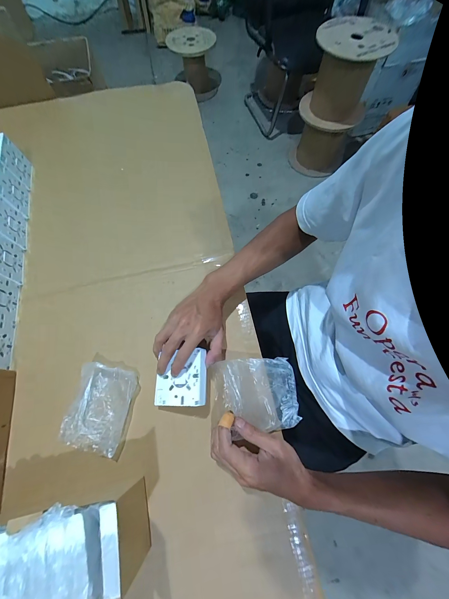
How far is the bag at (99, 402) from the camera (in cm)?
40.4
